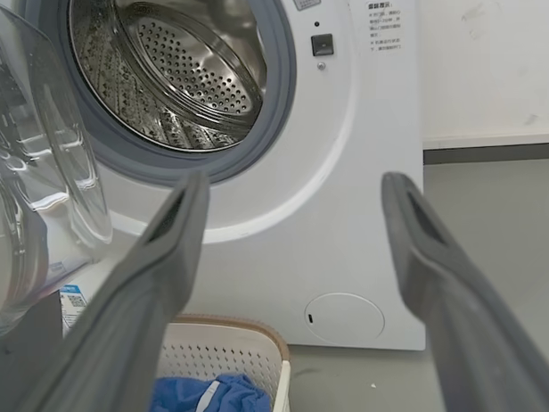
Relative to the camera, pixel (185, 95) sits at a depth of 36 in.
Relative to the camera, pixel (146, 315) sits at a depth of 3 in.
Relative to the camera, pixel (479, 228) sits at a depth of 35 in.
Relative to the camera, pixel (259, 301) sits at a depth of 26 in.
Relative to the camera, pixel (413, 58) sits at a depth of 16 in.
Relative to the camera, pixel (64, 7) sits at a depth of 21 in.
